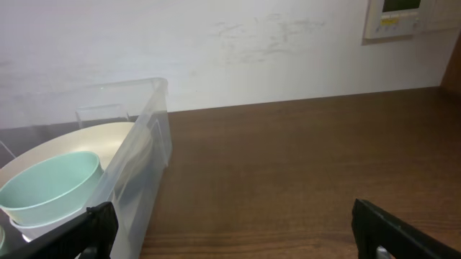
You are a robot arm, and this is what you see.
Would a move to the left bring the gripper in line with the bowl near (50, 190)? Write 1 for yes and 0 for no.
1
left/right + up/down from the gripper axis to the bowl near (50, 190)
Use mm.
175 mm to the left, 78 mm down
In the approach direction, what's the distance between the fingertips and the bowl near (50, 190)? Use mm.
108 mm
